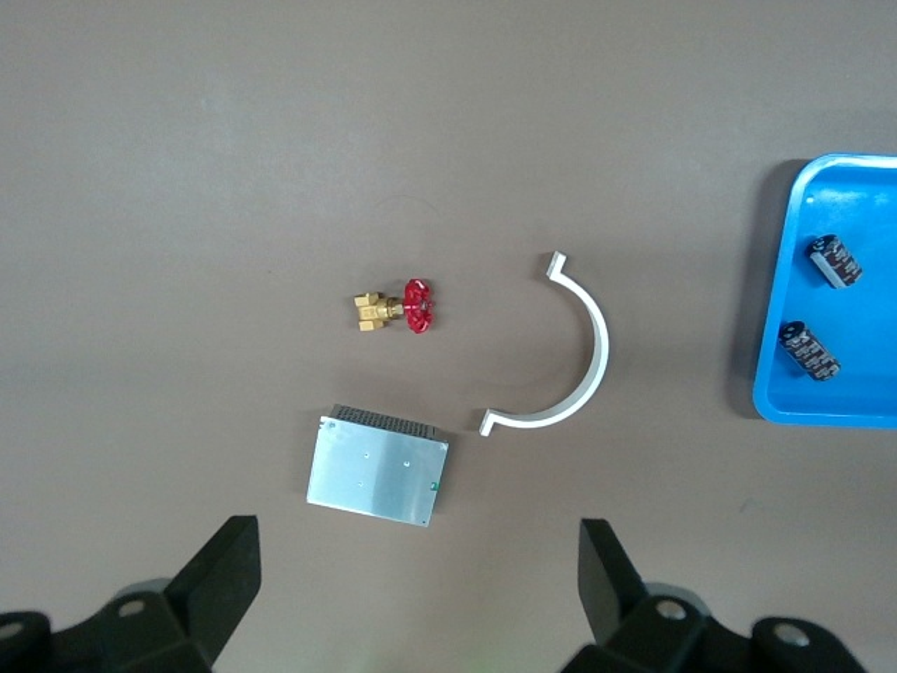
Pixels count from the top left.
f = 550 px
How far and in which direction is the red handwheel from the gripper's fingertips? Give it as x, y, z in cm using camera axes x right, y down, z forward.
(-2.2, -9.7, 34.4)
